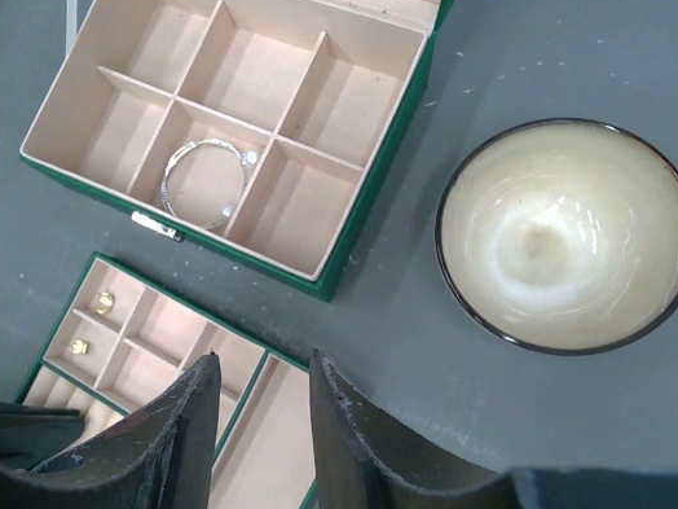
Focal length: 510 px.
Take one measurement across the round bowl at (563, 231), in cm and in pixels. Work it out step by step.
Actual size ≈ 12.7 cm
Edge pixels: (563, 119), (563, 352)
Size in pixels = 352 - 119 = 233 px
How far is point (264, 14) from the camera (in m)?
0.355
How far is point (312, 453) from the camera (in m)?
0.335
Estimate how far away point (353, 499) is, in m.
0.074
